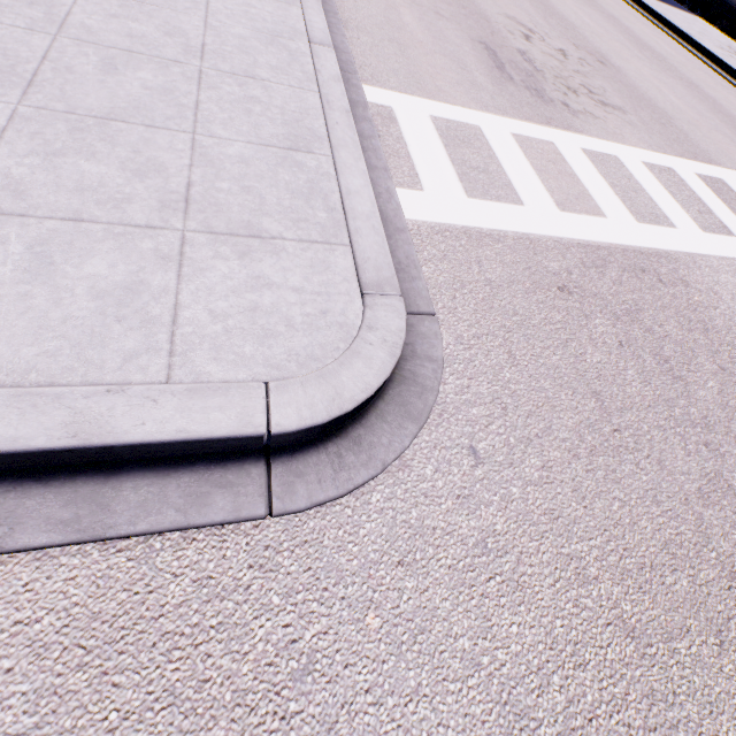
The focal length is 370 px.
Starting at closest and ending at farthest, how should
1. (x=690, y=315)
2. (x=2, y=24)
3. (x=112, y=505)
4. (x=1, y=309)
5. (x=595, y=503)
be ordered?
1. (x=112, y=505)
2. (x=1, y=309)
3. (x=595, y=503)
4. (x=2, y=24)
5. (x=690, y=315)

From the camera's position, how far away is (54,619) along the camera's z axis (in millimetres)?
1653

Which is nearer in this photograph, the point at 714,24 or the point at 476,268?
the point at 476,268

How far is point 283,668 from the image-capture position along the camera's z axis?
1.77m

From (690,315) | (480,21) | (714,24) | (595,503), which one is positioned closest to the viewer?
(595,503)

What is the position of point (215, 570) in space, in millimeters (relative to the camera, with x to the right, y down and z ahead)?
(-786, 1047, 1897)

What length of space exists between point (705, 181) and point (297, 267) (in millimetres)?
8544

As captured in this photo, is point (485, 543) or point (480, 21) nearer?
point (485, 543)

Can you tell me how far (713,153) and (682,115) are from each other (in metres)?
1.77

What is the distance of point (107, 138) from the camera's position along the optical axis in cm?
294

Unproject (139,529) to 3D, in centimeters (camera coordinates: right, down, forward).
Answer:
(-114, 81, 185)

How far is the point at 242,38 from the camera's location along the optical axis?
443 centimetres

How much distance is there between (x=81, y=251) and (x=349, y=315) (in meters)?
1.76

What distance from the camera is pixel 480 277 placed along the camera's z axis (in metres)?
3.70

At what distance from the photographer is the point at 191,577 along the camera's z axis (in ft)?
6.09

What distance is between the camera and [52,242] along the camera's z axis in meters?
2.33

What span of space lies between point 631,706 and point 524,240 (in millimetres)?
4037

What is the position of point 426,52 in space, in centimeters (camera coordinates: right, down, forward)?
(104, -565, 659)

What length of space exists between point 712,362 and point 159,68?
650cm

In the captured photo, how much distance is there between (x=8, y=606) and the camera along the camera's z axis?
1.64 m

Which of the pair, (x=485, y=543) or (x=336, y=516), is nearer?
(x=336, y=516)

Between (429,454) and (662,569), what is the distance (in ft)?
5.96

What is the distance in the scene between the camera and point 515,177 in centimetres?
501
